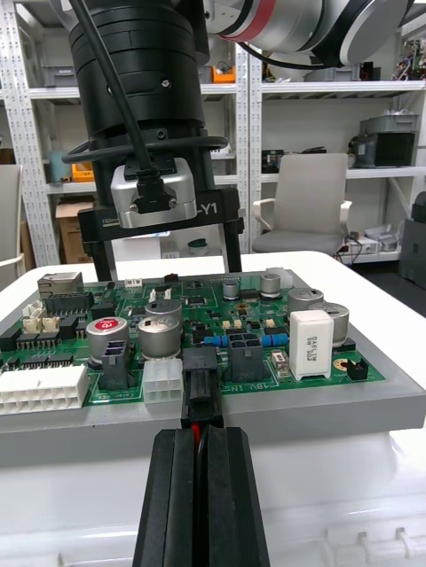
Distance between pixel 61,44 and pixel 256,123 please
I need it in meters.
1.31 m
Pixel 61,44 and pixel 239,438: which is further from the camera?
pixel 61,44
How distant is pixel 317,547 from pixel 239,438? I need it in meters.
0.08 m
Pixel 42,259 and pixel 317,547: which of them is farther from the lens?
pixel 42,259
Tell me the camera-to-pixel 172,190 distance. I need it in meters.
0.17 m
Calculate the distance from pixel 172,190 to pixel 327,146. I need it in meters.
2.78 m
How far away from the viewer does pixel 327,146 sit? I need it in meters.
2.60 m
